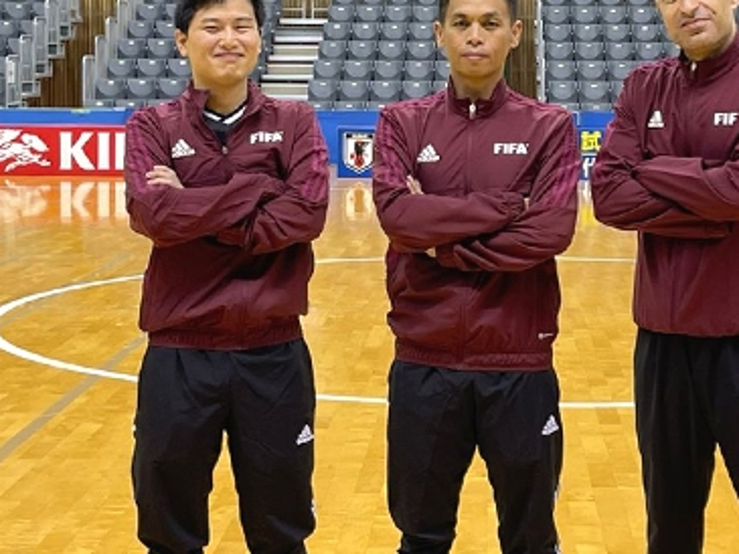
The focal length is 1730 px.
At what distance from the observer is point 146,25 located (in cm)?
2441

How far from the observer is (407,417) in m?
3.97

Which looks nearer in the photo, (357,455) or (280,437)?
(280,437)

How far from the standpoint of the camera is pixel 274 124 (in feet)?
13.4

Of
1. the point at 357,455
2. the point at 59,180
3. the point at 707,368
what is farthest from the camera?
the point at 59,180

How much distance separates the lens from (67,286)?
37.4ft

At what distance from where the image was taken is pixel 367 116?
2121 centimetres

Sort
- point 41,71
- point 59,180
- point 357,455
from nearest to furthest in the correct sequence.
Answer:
point 357,455
point 59,180
point 41,71

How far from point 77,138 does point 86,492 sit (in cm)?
1458

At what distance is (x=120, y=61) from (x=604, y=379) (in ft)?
53.5

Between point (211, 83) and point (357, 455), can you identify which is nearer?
point (211, 83)

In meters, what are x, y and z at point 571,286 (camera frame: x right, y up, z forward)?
(1.36, -0.06, 11.52)

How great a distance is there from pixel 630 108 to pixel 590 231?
37.3 feet

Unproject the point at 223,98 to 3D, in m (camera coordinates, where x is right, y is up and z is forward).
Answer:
(-0.34, 0.42, 4.05)

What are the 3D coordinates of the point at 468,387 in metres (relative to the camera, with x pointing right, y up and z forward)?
(0.23, -0.25, 3.93)

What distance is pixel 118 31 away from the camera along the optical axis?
2454cm

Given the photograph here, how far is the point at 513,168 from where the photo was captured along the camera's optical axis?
398cm

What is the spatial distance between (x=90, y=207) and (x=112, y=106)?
244 inches

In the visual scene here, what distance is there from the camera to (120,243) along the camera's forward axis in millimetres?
13948

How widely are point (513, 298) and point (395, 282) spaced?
0.94 ft

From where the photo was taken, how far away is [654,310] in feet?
12.6

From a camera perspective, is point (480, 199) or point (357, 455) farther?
point (357, 455)

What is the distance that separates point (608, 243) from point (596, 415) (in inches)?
272
